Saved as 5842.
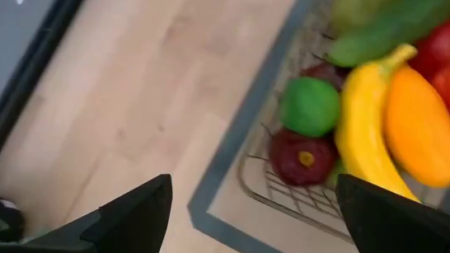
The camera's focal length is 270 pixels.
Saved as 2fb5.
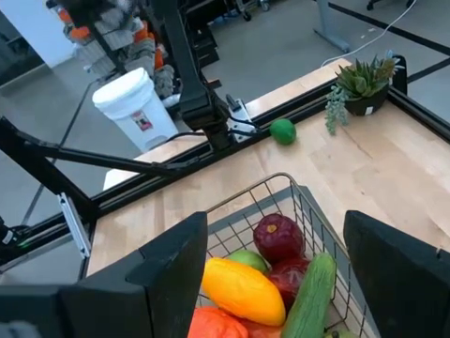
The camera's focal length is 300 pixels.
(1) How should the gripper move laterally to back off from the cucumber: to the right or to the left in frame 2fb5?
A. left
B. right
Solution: A
